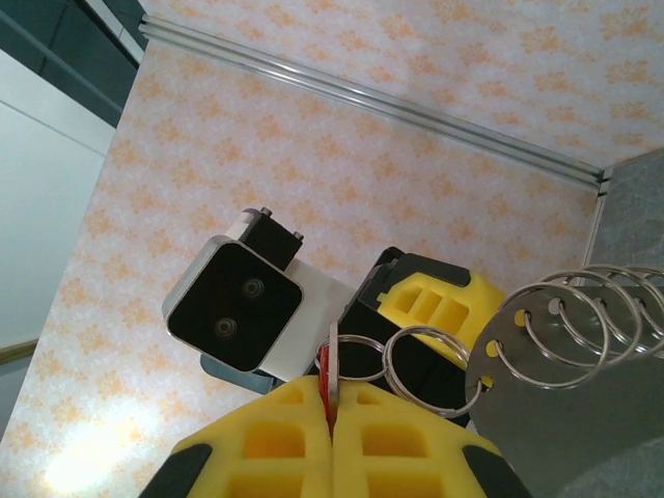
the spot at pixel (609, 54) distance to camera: 20 inches
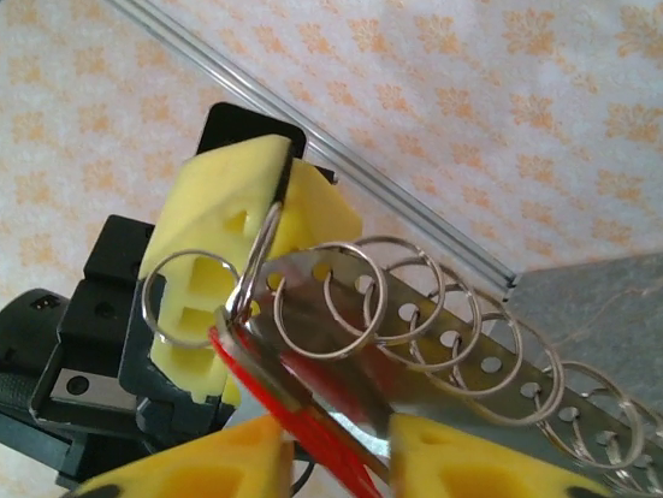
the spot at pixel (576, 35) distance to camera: 15 inches
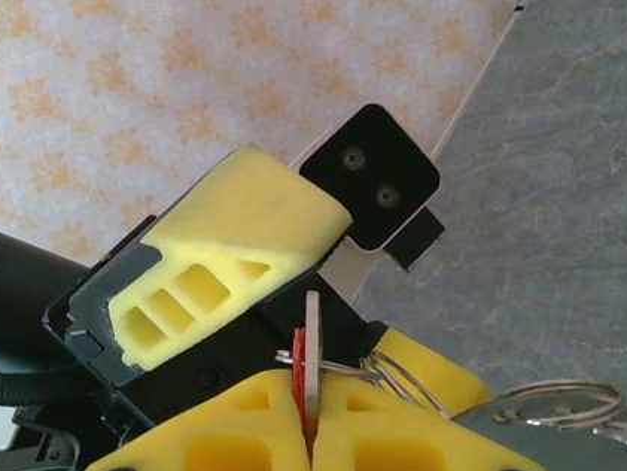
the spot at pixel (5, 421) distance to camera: 12 inches
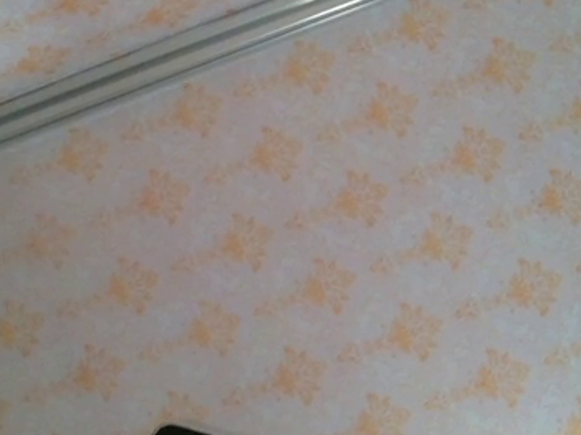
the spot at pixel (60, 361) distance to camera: 24 inches
